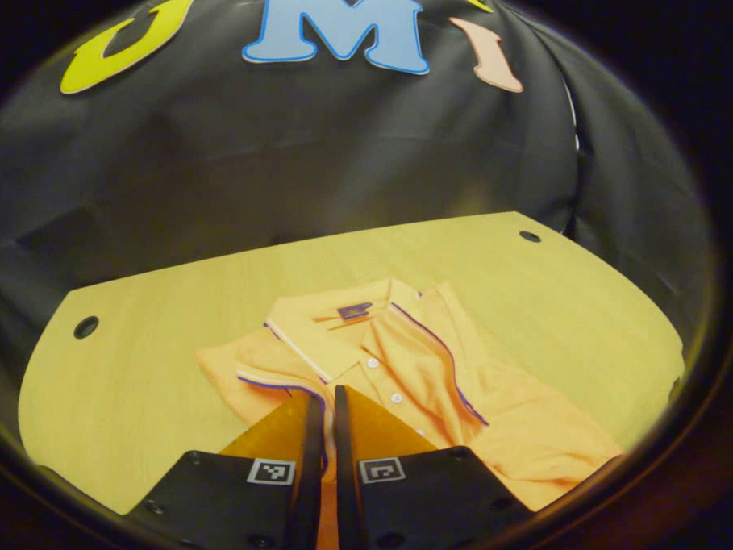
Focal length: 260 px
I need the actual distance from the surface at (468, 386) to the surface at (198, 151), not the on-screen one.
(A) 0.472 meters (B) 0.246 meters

A

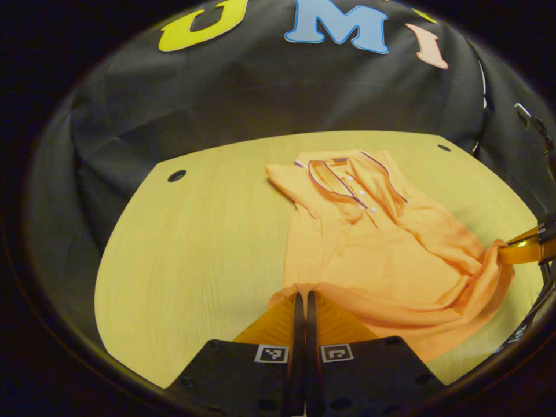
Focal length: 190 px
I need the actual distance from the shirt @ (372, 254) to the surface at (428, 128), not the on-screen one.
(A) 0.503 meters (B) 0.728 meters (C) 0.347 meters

B

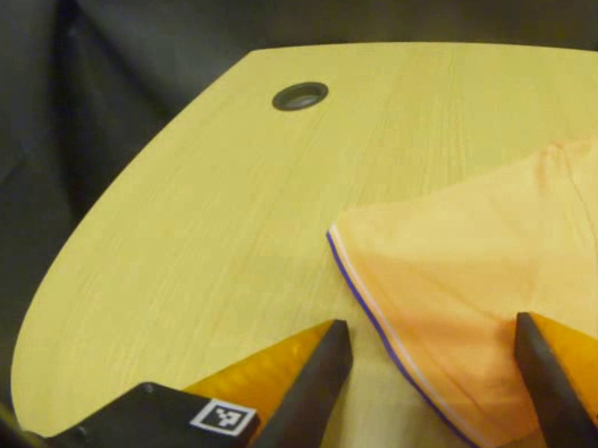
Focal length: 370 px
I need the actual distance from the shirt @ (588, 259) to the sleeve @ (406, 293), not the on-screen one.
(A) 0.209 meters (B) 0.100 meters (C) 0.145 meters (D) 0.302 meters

B

